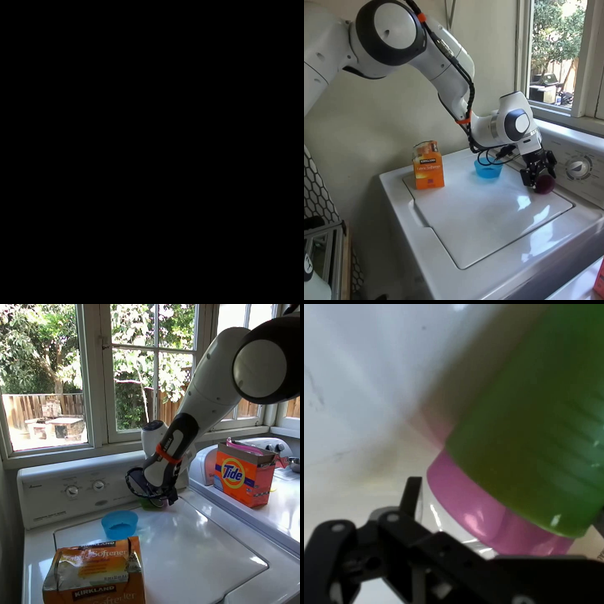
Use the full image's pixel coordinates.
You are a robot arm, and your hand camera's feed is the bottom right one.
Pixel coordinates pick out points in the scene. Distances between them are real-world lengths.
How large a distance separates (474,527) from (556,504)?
4.2cm

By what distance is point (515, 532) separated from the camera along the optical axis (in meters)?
0.142

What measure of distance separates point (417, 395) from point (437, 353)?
0.023 m

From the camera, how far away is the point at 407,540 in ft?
0.325

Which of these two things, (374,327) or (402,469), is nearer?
(374,327)

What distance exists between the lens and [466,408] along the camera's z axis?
164mm

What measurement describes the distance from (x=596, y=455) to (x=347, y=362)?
0.360ft

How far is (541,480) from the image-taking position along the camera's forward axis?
12.0cm

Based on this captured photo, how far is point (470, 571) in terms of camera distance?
0.081m

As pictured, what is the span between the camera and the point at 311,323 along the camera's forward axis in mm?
119

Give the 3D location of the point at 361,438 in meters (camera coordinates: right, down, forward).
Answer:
(-0.048, -0.008, 0.157)

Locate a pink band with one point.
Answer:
(485,508)

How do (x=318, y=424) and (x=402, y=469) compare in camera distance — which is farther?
(x=402, y=469)

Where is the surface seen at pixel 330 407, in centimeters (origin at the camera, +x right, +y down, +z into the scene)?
(-5.8, -2.2, 14.2)

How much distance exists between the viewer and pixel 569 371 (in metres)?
0.117

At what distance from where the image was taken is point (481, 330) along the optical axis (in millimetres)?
141

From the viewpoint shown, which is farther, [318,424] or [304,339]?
[318,424]

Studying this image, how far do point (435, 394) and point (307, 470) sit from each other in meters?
0.079
